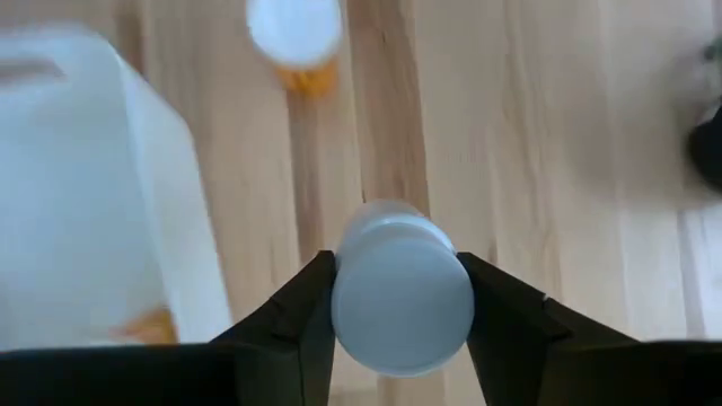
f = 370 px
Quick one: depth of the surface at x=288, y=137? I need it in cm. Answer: About 23.9 centimetres
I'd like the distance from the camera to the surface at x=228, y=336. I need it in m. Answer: About 0.061 metres
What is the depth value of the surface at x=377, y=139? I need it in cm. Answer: About 24.4 centimetres
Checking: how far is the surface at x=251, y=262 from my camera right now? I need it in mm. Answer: About 234 millimetres
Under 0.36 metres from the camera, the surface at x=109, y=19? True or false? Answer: True
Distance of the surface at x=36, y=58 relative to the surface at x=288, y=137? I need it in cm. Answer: About 12.5 centimetres
